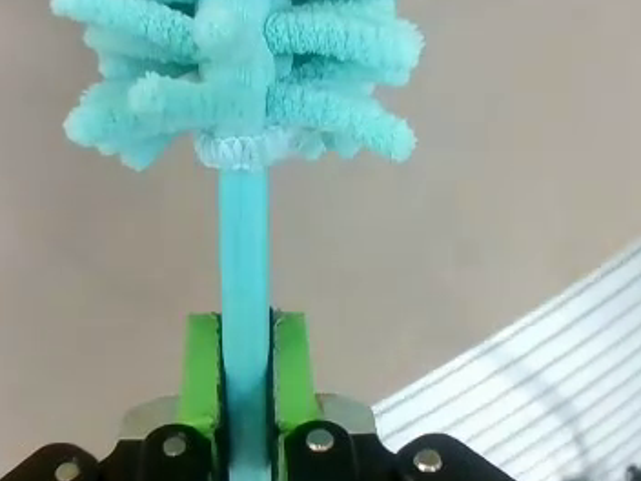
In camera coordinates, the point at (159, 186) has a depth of 406 mm.
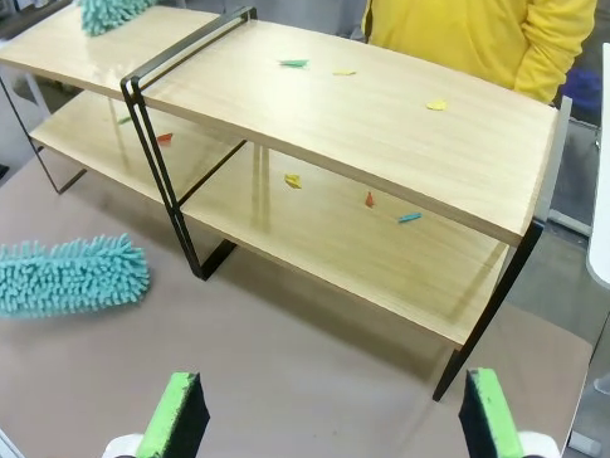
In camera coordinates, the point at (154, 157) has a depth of 488 mm.
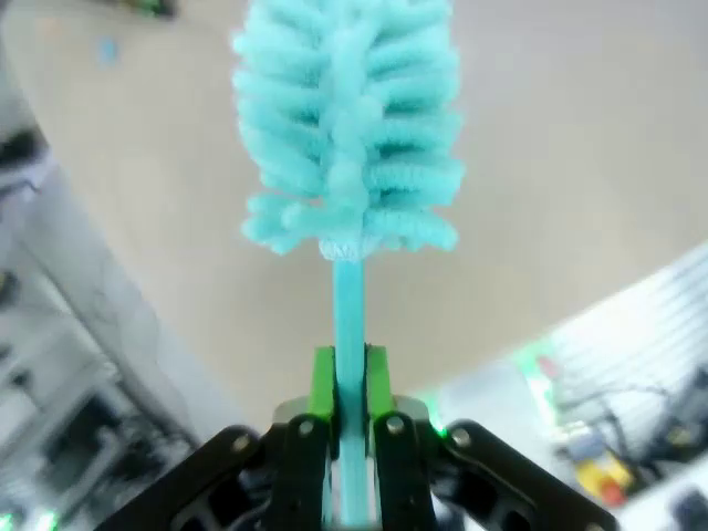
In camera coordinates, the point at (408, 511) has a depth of 72 mm.
